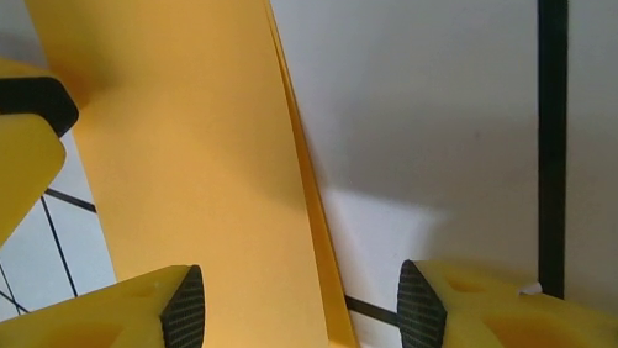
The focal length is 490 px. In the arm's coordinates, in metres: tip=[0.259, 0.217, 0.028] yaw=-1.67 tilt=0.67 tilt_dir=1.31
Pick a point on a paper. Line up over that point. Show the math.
Paper: pixel (156, 53)
Spot straight below the gripper: (351, 241)
Offset right in the picture ≈ -0.058 m
Offset up in the picture ≈ 0.034 m
Picture right, in the arm's axes = (cos(yaw), sin(yaw)) = (cos(-1.67), sin(-1.67)) = (-0.099, -0.995)
Picture up, in the arm's axes = (-sin(yaw), cos(yaw)) = (0.995, -0.099)
Move = offset right × picture right + offset up × picture up = -0.058 × (-0.099, -0.995) + 0.034 × (0.995, -0.099) = (0.040, 0.054) m
New position = tip + move = (0.259, 0.217) + (0.040, 0.054) = (0.299, 0.271) m
Distance to move = √(0.040² + 0.054²) = 0.067 m
Lined up before moving (within 0.02 m)? 0.067 ≥ 0.02, so no
